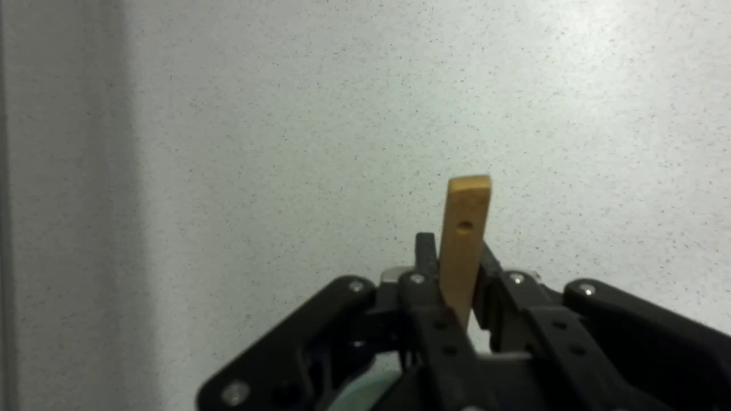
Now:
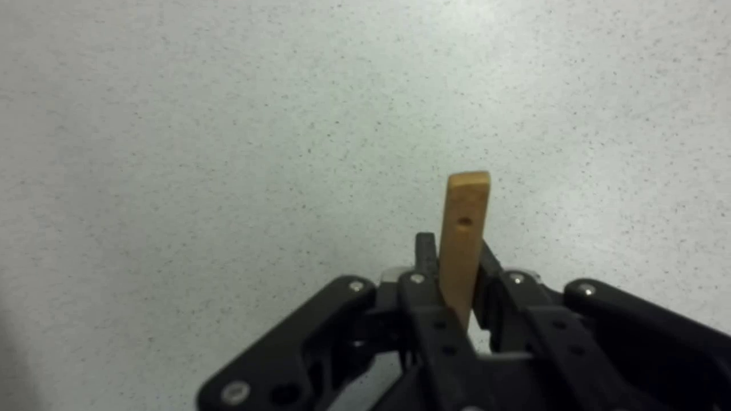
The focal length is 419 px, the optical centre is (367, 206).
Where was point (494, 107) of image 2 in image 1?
[583, 190]
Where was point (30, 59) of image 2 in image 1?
[224, 82]
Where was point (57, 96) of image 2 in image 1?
[234, 112]
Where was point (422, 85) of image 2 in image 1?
[520, 158]
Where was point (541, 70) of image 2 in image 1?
[635, 166]
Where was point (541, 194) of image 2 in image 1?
[614, 278]
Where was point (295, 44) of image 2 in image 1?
[420, 105]
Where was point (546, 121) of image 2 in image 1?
[631, 212]
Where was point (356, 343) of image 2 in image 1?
on the gripper
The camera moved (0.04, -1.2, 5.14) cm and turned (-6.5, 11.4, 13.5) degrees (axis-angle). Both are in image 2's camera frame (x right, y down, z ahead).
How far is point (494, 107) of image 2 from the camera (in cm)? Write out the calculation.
In image 1: (583, 190)
Lens distortion: small
With the camera's turn undone = (583, 190) rotated by (6.5, -11.4, -13.5) degrees = (475, 107)
Disparity in x = 475 − 494 = -19 px
Pixels from centre = 475 − 367 = 108 px
Depth = (focal length × move right − pixels from centre × move ahead) ÷ disparity = (419 × 0.04 − 108 × 5.14) ÷ (-19) = (16.76 − 555.12) ÷ (-19) = -538.36 ÷ (-19) = 28.3 cm
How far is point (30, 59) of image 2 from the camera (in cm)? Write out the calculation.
In image 1: (224, 82)
Lens distortion: small
With the camera's turn undone = (224, 82) rotated by (6.5, -11.4, -13.5) degrees = (79, 66)
Disparity in x = 79 − 30 = 49 px
Pixels from centre = 79 − 367 = -288 px
Depth = (focal length × move right − pixels from centre × move ahead) ÷ disparity = (419 × 0.04 − (-288) × 5.14) ÷ 49 = (16.76 − (-1480.32)) ÷ 49 = 1497.08 ÷ 49 = 30.6 cm
